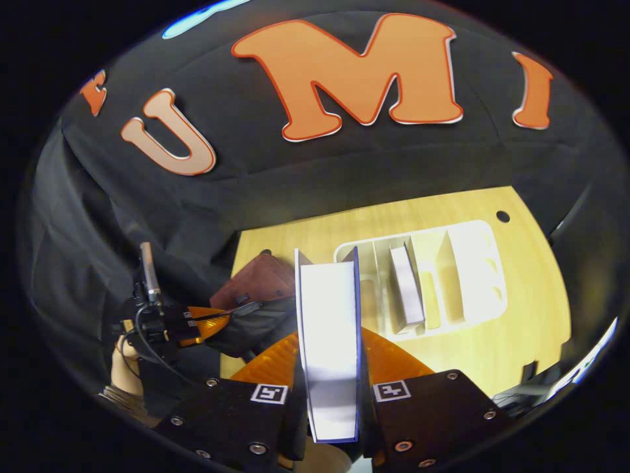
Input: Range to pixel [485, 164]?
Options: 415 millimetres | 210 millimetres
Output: 415 millimetres
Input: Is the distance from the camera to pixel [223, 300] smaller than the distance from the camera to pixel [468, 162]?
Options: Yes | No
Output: No
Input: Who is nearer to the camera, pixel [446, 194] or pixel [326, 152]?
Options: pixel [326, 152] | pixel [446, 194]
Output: pixel [326, 152]
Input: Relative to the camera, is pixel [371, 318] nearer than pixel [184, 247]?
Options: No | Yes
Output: Yes
